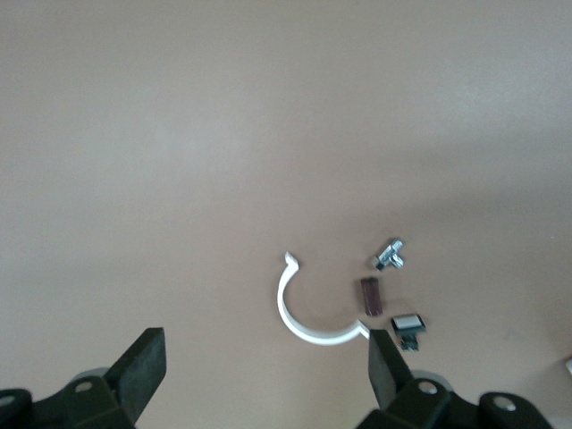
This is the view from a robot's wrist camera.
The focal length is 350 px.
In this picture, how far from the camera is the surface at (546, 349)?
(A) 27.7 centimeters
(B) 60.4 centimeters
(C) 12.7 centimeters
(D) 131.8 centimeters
(B) 60.4 centimeters
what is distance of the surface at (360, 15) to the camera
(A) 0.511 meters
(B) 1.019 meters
(A) 0.511 meters
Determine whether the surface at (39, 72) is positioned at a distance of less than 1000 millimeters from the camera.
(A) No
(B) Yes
(B) Yes
